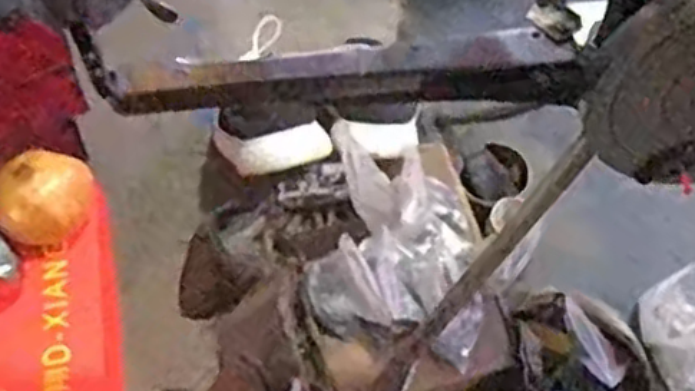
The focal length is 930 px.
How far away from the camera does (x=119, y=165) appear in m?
0.915

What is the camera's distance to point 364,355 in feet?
2.500

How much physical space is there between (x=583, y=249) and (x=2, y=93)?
1.924 feet

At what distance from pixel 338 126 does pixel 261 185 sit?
0.086m

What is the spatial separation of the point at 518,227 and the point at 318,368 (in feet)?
0.812

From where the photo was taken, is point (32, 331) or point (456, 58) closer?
point (456, 58)

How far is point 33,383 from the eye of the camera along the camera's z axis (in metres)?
0.720

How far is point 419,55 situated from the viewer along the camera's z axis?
1.671 feet

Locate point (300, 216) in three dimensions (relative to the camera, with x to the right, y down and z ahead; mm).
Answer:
(-40, 18, 810)

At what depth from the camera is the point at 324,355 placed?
75.9cm

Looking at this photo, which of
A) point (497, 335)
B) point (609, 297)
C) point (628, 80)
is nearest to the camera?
point (628, 80)

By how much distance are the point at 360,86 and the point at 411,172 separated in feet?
0.992

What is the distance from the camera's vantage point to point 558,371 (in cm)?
78.2

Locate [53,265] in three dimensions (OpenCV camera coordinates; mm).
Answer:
(-233, 55, 767)

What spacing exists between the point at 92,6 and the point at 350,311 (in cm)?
41.6

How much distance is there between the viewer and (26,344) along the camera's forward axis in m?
0.735

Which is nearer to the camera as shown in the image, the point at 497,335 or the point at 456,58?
the point at 456,58

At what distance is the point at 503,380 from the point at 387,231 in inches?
6.20

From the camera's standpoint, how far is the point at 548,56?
0.514 m

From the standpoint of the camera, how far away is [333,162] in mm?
826

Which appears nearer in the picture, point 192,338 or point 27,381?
point 27,381

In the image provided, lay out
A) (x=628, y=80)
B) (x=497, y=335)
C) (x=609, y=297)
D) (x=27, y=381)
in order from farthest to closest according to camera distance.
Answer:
(x=609, y=297) > (x=497, y=335) > (x=27, y=381) > (x=628, y=80)

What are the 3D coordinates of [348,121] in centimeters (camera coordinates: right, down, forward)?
(0.1, -6.6, 82.2)
